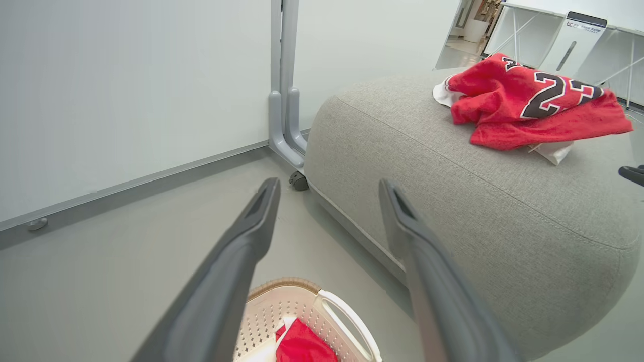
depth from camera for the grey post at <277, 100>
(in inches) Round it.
28 inches
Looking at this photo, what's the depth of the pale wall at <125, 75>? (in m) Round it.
0.45 metres
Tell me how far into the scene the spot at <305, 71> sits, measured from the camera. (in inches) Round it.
29 inches
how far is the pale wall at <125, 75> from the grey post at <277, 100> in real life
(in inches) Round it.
14 inches
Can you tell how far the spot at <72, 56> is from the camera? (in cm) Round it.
38 centimetres
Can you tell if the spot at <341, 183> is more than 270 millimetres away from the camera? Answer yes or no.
Yes
